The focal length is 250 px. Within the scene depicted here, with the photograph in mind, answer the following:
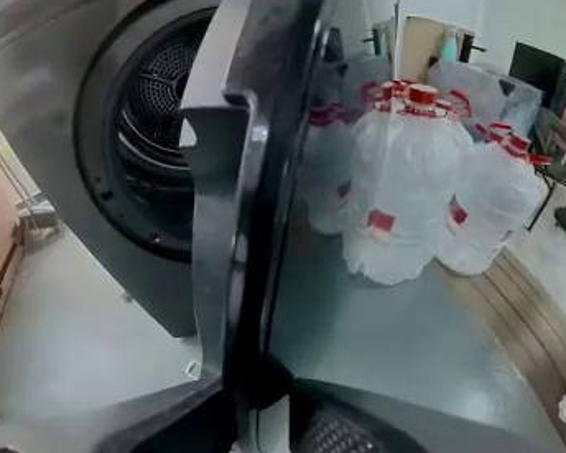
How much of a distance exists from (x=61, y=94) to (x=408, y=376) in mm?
865

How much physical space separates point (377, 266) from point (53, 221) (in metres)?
1.59

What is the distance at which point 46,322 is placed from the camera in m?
0.66

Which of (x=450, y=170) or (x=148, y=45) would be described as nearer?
(x=148, y=45)

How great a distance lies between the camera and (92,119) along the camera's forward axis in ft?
0.85

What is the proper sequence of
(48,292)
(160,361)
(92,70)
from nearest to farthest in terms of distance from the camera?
(92,70) < (160,361) < (48,292)

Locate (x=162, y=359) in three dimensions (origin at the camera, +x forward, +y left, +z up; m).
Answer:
(0.593, 0.341, -0.372)

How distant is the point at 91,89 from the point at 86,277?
0.90 metres

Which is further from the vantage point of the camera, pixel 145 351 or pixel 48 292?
pixel 48 292

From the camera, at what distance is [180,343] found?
0.63 meters

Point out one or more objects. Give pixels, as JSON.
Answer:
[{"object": "washing machine", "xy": [60, 32]}]

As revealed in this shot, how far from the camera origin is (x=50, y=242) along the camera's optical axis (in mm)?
987

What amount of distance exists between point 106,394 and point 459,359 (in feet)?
3.30

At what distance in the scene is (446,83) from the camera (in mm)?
1247

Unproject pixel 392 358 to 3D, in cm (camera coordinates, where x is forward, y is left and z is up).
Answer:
(58.5, -29.9, -34.2)

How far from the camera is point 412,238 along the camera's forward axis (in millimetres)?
635

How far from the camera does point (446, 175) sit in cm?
52.9

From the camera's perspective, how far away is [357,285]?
2.473 feet
